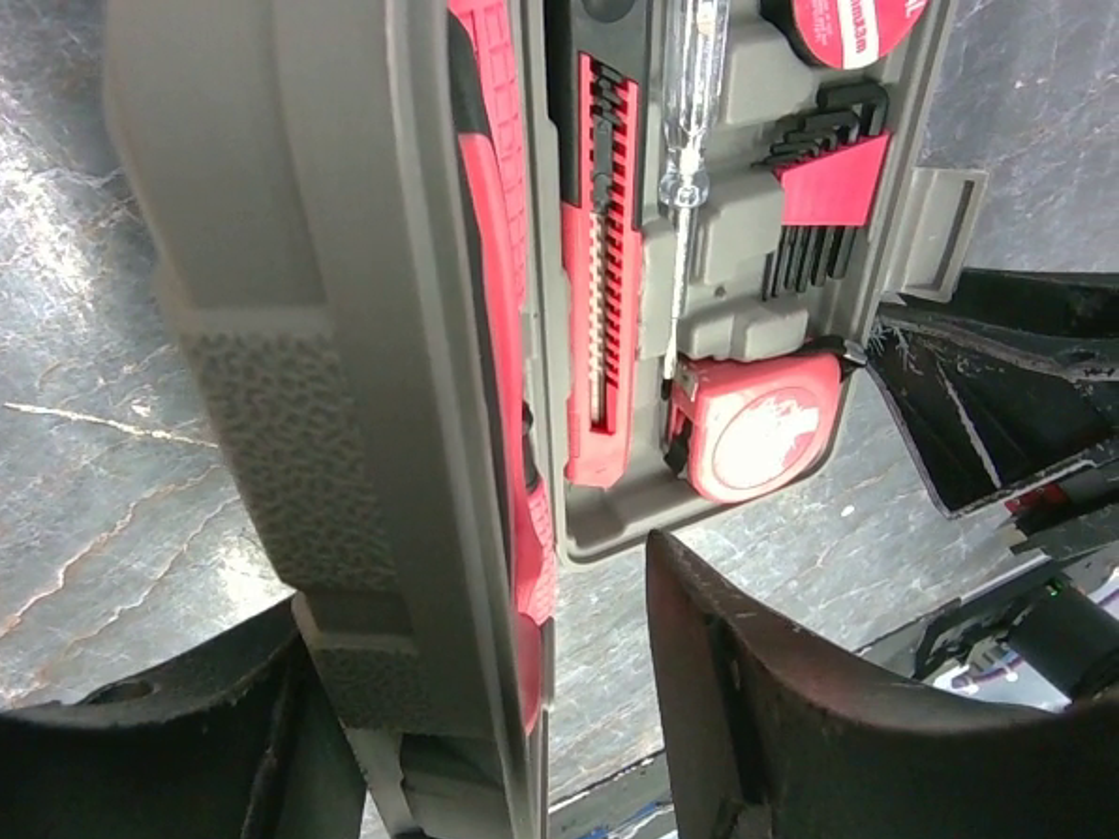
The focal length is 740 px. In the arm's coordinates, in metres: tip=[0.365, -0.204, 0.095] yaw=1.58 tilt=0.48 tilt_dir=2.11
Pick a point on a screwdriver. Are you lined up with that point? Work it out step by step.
Screwdriver: pixel (695, 27)
Going straight down, the gripper lands at: (403, 366)
Error right in the picture ≈ 0.073 m
Error up in the picture ≈ 0.083 m
Picture right, in the arm's axes = (cos(yaw), sin(yaw)) = (cos(1.58), sin(1.58)) = (-0.009, 1.000)
Picture up, in the arm's axes = (-sin(yaw), cos(yaw)) = (-1.000, -0.009)
Move = error right × picture right + error up × picture up = 0.073 × (-0.009, 1.000) + 0.083 × (-1.000, -0.009) = (-0.084, 0.072) m
Goal = tip + move = (0.365, -0.204) + (-0.084, 0.072) = (0.281, -0.132) m
Distance to move = √((-0.084)² + 0.072²) = 0.111 m
Lined up (within 0.02 m)? 0.111 ≥ 0.02, so no
